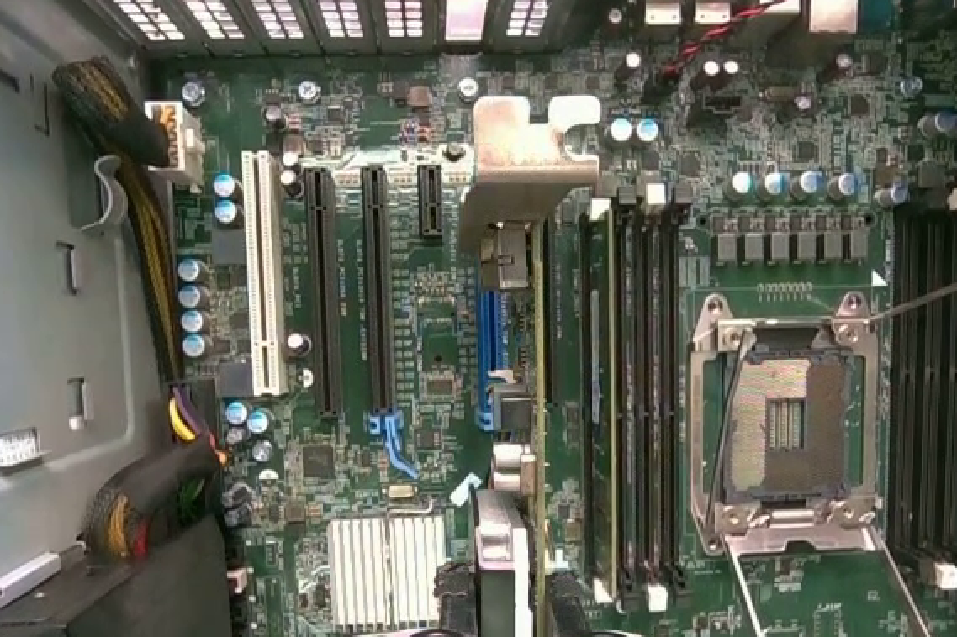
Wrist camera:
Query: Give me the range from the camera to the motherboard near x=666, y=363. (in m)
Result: The camera is 0.255 m from the motherboard near x=666, y=363.
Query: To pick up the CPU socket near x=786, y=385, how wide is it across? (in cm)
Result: The CPU socket near x=786, y=385: about 7.7 cm.
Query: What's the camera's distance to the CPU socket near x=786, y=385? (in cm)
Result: The camera is 25.8 cm from the CPU socket near x=786, y=385.
